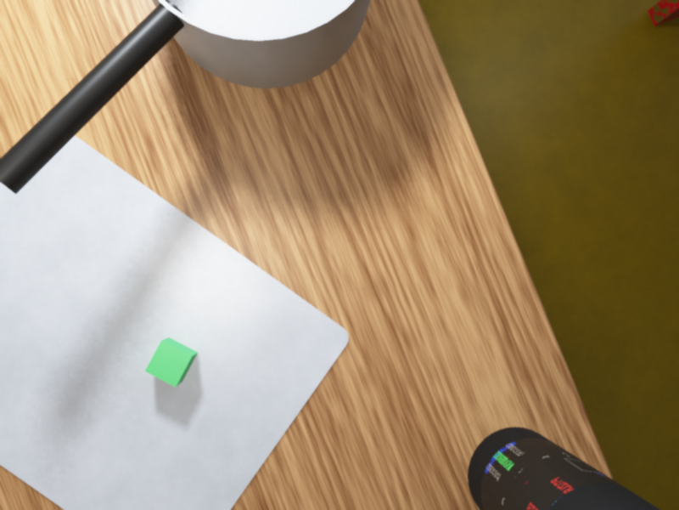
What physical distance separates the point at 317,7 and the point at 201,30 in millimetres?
155

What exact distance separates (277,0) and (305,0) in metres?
0.026

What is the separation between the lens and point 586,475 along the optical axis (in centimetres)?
40.6

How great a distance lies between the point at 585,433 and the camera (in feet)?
1.798

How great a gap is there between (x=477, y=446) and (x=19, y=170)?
43.2 cm

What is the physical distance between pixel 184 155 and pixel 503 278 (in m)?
0.312

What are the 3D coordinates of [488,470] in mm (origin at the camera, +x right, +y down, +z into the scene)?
(123, 178, 495)

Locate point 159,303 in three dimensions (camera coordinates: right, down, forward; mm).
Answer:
(-160, 42, 528)

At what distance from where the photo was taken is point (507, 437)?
518 millimetres

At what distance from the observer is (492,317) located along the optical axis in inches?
21.58

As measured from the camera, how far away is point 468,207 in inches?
21.72

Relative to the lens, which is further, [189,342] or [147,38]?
[189,342]

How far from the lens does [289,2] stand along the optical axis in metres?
0.547

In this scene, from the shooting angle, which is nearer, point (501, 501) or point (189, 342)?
point (501, 501)

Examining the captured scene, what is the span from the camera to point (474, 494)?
0.520m

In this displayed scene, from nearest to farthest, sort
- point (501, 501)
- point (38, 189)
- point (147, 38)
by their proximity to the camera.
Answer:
point (147, 38) < point (501, 501) < point (38, 189)

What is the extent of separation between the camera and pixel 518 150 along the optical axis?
49.35 inches

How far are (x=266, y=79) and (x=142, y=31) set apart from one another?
0.124 meters

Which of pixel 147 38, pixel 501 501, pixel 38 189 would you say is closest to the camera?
pixel 147 38

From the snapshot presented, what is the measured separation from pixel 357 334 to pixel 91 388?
0.781ft

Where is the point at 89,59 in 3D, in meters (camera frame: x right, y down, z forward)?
(-0.225, -0.175, 0.537)

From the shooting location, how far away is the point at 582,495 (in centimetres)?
37.7

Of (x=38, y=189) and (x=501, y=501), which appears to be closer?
(x=501, y=501)
